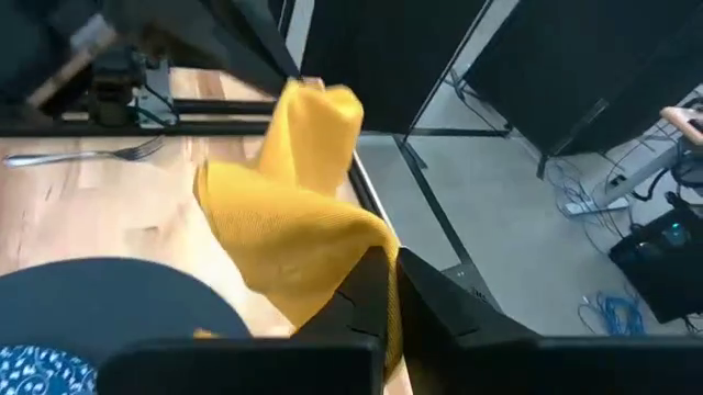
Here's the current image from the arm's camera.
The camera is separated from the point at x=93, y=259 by 0.4 m.
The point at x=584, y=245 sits 2.1 m from the camera.
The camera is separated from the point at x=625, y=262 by 2.1 m.
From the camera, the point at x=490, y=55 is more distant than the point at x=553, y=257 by 0.7 m.
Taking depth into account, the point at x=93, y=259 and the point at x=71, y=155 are 0.2 m apart.
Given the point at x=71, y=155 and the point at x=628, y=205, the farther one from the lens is the point at x=628, y=205.
